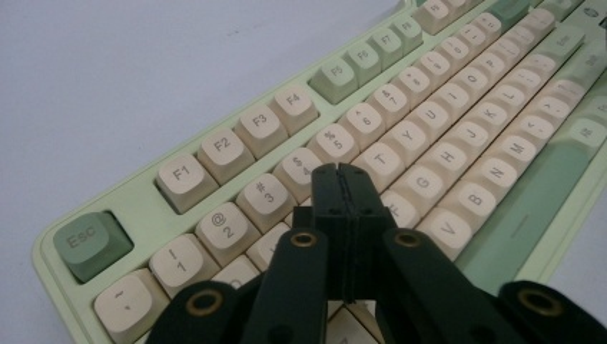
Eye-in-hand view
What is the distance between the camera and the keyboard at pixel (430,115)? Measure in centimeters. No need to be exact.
15 centimeters or so.
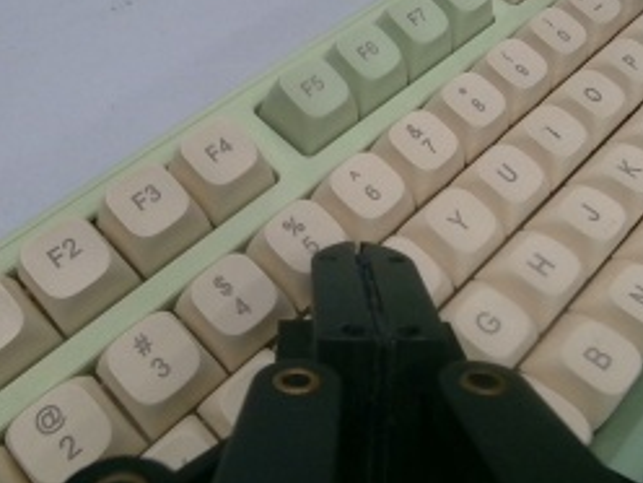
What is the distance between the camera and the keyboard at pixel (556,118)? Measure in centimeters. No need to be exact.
14 centimeters or so.
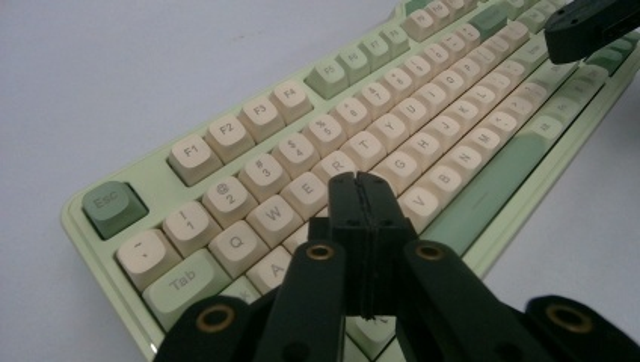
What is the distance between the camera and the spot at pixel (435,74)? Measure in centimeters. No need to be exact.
20 centimeters or so.
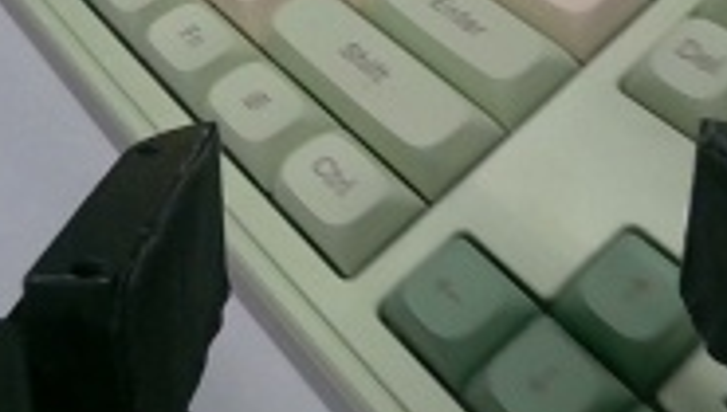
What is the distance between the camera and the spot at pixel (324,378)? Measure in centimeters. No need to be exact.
15 centimeters or so.
